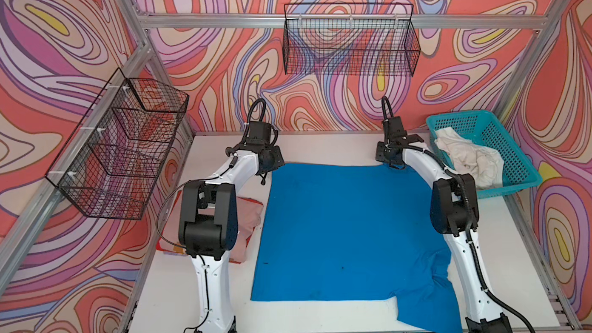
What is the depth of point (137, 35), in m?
0.924
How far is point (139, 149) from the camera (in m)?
0.945
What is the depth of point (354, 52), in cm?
104.9
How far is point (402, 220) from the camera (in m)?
0.975
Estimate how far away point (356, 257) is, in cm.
90.3
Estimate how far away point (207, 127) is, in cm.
126.5
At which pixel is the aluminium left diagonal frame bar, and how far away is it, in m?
(31, 236), 0.564 m
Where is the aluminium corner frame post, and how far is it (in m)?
(162, 66), 1.030 m
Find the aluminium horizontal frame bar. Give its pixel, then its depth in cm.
(283, 21), 89.3 cm
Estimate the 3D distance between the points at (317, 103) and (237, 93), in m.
0.299
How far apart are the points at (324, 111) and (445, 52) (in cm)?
47.1
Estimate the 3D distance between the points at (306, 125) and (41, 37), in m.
0.813
